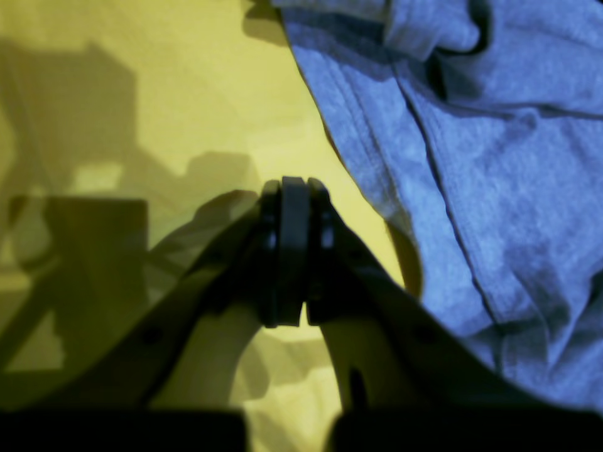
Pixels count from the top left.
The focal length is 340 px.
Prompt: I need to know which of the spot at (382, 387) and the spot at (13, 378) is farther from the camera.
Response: The spot at (13, 378).

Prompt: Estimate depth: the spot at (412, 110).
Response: 16.8 cm.

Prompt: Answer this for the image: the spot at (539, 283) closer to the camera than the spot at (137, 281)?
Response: No.

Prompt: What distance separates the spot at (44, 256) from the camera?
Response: 12.5 cm.

